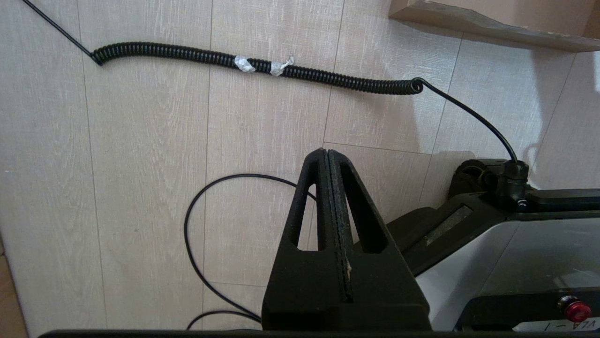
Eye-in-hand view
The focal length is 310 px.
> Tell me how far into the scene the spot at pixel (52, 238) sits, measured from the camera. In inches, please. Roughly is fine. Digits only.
21
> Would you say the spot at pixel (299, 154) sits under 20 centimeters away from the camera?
no
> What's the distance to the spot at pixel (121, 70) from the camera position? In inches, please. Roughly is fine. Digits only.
18
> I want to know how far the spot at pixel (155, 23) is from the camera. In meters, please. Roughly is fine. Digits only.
0.43
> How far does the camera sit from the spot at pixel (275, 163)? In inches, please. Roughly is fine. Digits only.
20
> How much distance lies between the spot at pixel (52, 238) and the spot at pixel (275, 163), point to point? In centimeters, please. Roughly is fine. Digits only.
43
